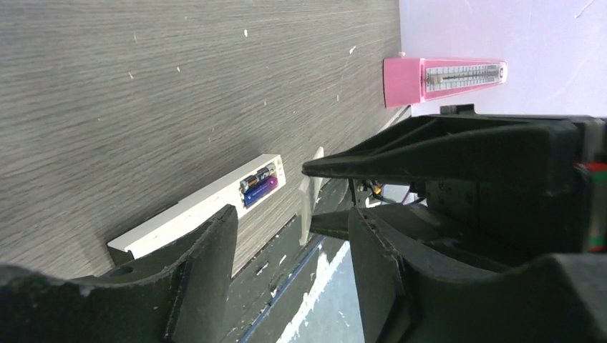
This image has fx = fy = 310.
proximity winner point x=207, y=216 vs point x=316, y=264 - point x=207, y=216
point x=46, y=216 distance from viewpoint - 6.0 inches
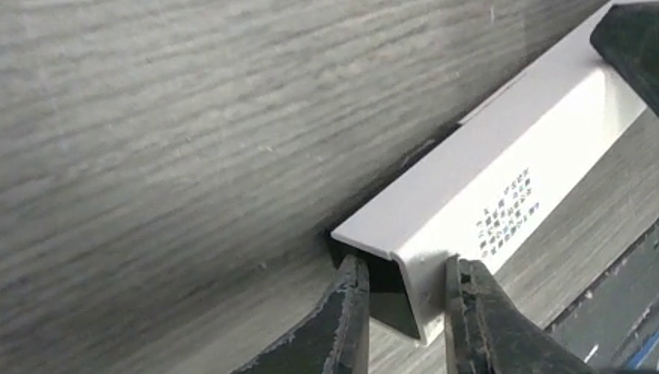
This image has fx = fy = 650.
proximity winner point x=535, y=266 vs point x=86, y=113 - point x=86, y=113
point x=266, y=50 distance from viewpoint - 5.4 inches
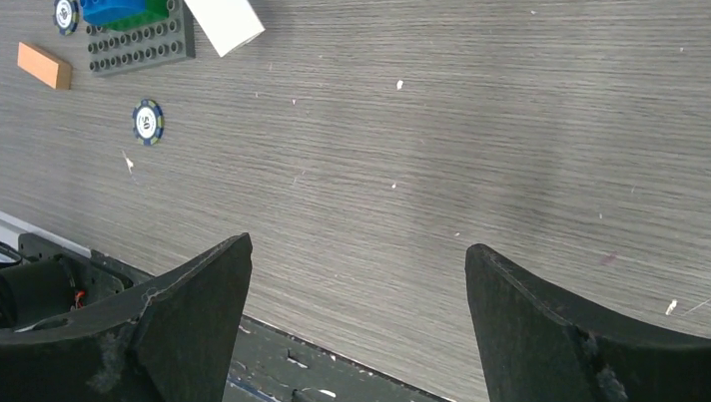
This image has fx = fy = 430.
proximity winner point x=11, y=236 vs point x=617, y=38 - point x=617, y=38
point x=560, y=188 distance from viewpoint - 8.9 inches
